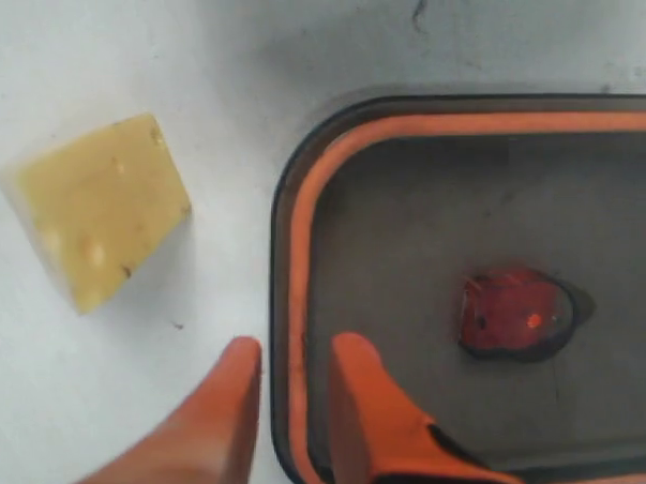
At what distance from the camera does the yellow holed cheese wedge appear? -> 13 centimeters.
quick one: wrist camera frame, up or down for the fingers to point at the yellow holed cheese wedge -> Up.
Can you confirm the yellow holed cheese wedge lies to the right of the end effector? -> No.
